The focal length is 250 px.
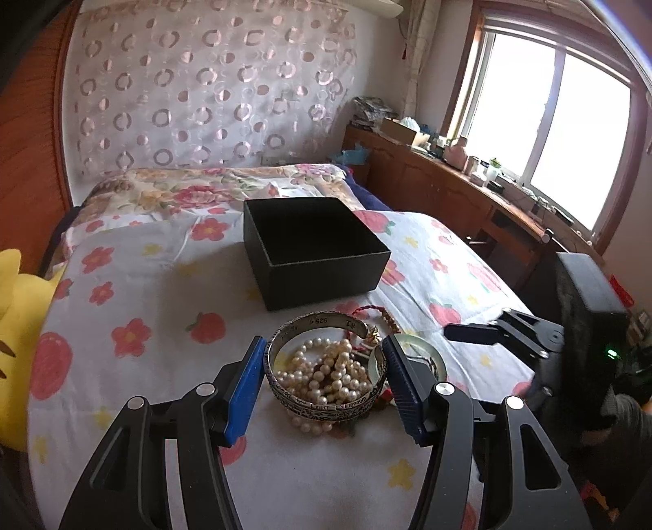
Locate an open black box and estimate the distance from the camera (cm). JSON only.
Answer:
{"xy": [314, 249], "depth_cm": 32.6}

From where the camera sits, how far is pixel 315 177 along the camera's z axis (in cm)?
124.3

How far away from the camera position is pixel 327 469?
13.6cm

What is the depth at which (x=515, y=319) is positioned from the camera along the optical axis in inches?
7.04

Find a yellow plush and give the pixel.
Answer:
[16,326]

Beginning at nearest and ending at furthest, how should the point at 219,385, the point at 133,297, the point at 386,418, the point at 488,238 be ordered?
the point at 219,385 < the point at 386,418 < the point at 133,297 < the point at 488,238

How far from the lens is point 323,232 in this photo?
336 millimetres

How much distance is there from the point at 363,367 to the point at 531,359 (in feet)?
0.464

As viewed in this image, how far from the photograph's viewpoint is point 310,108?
1720mm

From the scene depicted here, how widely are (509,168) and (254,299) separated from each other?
1957 millimetres

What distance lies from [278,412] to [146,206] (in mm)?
976

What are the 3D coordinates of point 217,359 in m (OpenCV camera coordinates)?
(-0.088, 0.067, 0.183)

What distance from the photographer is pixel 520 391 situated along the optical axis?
0.205 meters

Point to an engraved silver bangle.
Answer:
(326, 322)

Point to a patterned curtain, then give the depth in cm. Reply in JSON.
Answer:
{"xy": [204, 90], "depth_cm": 126.6}

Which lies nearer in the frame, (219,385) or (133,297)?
(219,385)

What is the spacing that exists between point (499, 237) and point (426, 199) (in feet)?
1.818

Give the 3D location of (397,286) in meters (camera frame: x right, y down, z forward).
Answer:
(0.090, 0.011, 0.303)

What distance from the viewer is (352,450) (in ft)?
0.489

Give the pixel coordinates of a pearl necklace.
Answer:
(330, 367)

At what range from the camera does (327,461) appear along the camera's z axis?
0.140m

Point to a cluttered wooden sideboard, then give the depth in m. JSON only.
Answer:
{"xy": [469, 184], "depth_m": 1.186}

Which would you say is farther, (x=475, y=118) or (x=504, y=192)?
(x=475, y=118)
